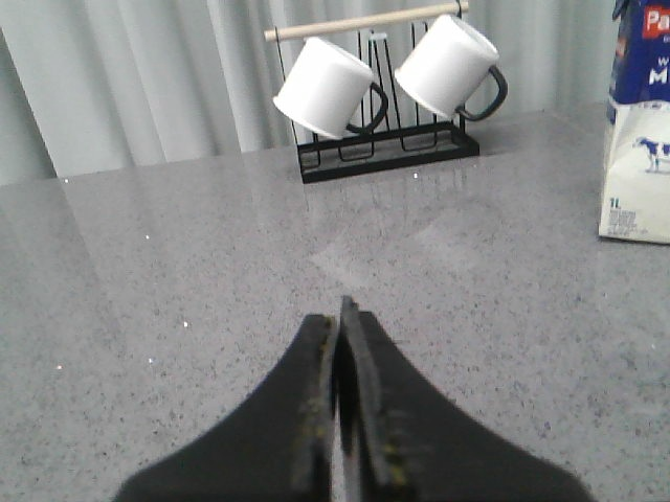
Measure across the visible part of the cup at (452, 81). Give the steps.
Physical span: about 10.2 cm
Edges: (429, 110), (487, 39)
Span in the image = sqrt((487 - 429)^2 + (110 - 39)^2) = 92 px
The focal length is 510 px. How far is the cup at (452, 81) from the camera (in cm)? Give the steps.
Distance from the camera = focal length * physical span / span in the image = 510 * 10.2 / 92 = 56.5 cm
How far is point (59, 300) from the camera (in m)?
0.457
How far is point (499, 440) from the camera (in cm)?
6.7
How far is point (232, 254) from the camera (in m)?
0.489
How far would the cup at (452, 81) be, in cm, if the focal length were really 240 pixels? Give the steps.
Distance from the camera = focal length * physical span / span in the image = 240 * 10.2 / 92 = 26.6 cm
